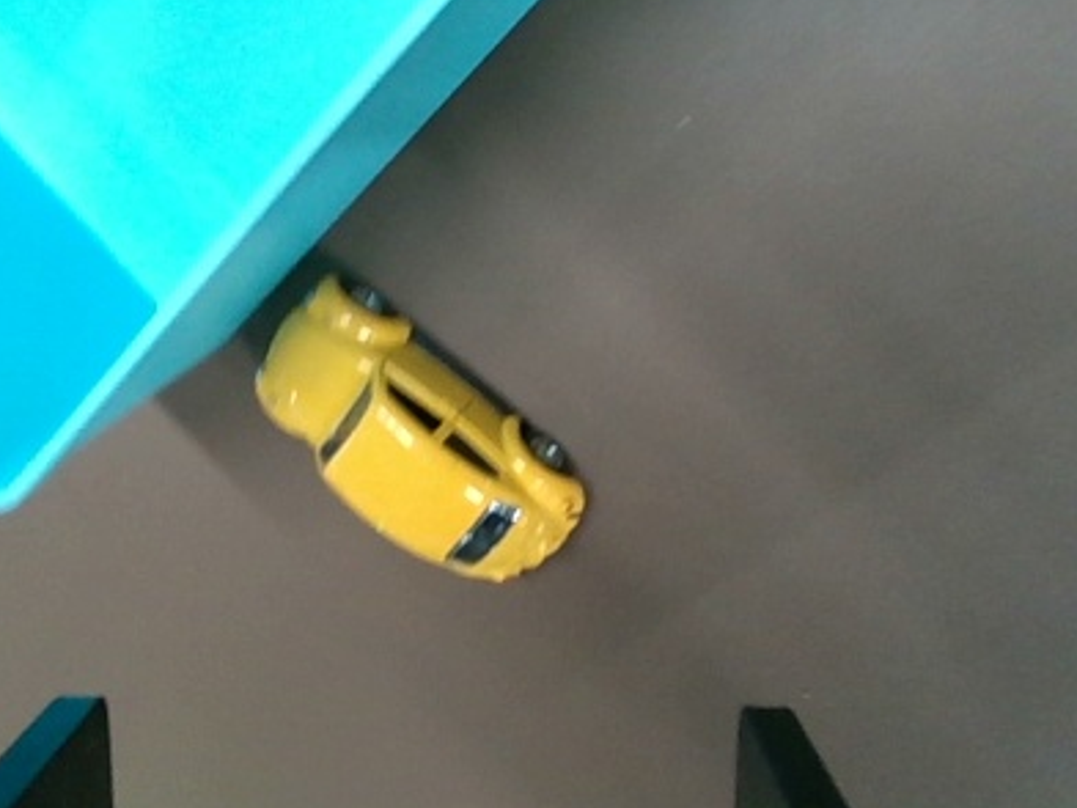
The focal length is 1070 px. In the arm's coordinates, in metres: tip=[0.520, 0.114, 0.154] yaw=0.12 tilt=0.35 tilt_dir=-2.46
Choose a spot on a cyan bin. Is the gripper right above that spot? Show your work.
Cyan bin: at (103, 53)
Where the gripper would land: (618, 433)
Offset right in the picture: about -0.160 m
Offset up in the picture: about 0.111 m
Picture right, in the arm's axes = (cos(yaw), sin(yaw)) = (cos(0.12), sin(0.12)) = (0.993, 0.120)
Picture up, in the arm's axes = (-sin(yaw), cos(yaw)) = (-0.120, 0.993)
Move = offset right * picture right + offset up * picture up = -0.160 * (0.993, 0.120) + 0.111 * (-0.120, 0.993) = (-0.172, 0.091) m
New position = tip + move = (0.520, 0.114) + (-0.172, 0.091) = (0.348, 0.205) m
Distance to move = sqrt((-0.172)^2 + 0.091^2) = 0.195 m
Lined up (within 0.02 m)? 0.195 >= 0.02, so no
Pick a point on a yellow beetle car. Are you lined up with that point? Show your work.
Yellow beetle car: at (421, 460)
Where the gripper would land: (618, 433)
Offset right in the picture: about -0.050 m
Offset up in the picture: about -0.002 m
Picture right, in the arm's axes = (cos(yaw), sin(yaw)) = (cos(0.12), sin(0.12)) = (0.993, 0.120)
Picture up, in the arm's axes = (-sin(yaw), cos(yaw)) = (-0.120, 0.993)
Move = offset right * picture right + offset up * picture up = -0.050 * (0.993, 0.120) + (-0.002) * (-0.120, 0.993) = (-0.049, -0.008) m
New position = tip + move = (0.520, 0.114) + (-0.049, -0.008) = (0.471, 0.106) m
Distance to move = sqrt((-0.049)^2 + (-0.008)^2) = 0.050 m
Lined up (within 0.02 m)? 0.050 >= 0.02, so no
